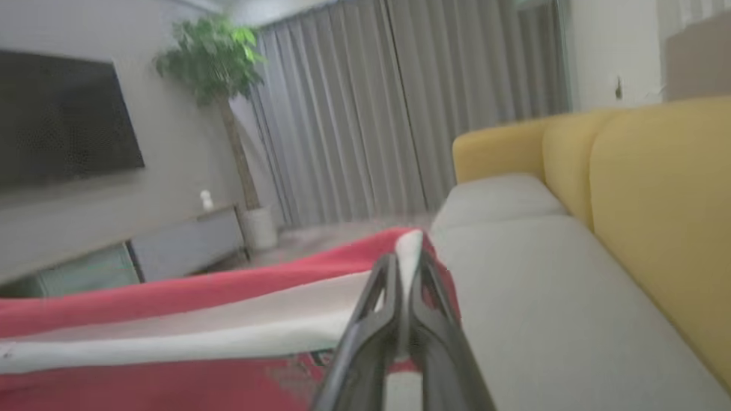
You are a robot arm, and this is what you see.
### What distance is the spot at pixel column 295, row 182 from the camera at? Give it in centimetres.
Maybe 399.7 centimetres.

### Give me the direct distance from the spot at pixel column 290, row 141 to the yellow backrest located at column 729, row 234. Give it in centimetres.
Roughly 377.4 centimetres.

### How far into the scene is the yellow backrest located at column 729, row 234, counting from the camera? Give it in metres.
Around 0.430 metres.

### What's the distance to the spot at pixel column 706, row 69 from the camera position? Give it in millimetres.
The camera is 960 millimetres from the spot at pixel column 706, row 69.

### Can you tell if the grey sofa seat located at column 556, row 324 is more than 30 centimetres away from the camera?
Yep

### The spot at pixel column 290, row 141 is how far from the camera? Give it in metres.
Somewhere near 3.929 metres.

